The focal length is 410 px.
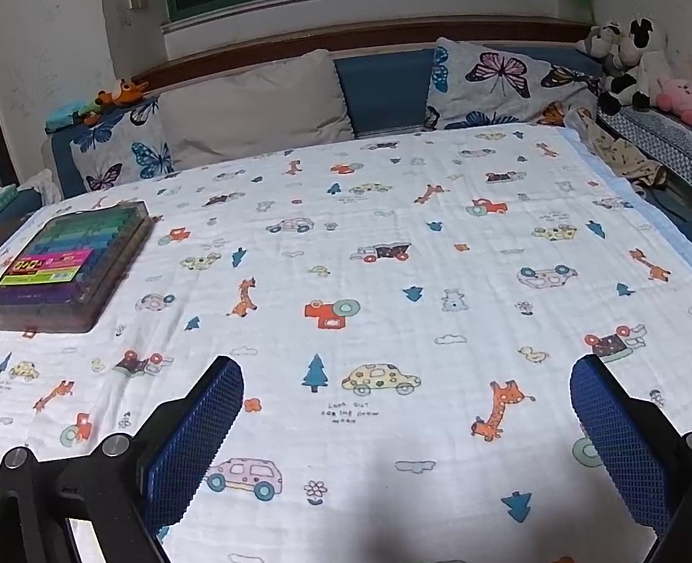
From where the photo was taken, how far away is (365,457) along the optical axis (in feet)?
0.74

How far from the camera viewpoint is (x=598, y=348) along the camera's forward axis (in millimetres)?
250

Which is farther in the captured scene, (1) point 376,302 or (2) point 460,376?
(1) point 376,302

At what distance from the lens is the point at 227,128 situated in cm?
115.1

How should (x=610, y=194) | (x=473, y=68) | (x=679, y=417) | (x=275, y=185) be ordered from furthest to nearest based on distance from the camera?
(x=473, y=68), (x=275, y=185), (x=610, y=194), (x=679, y=417)

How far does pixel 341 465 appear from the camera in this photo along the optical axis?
0.738ft

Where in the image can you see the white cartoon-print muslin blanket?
(379, 270)

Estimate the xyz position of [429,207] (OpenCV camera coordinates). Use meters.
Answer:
(0.091, -0.081, 0.436)

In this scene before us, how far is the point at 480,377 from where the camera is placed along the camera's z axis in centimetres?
25.6

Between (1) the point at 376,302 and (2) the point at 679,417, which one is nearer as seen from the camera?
(2) the point at 679,417

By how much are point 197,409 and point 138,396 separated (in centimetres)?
24.3

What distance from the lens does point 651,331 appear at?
0.809 ft

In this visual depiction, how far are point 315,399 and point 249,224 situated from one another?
0.872 ft

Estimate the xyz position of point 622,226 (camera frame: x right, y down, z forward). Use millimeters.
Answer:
(286, -53, 352)

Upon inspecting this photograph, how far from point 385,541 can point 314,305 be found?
0.20 meters

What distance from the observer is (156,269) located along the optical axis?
43.1cm

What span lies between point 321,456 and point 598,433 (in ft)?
0.59

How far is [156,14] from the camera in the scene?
1.59 metres
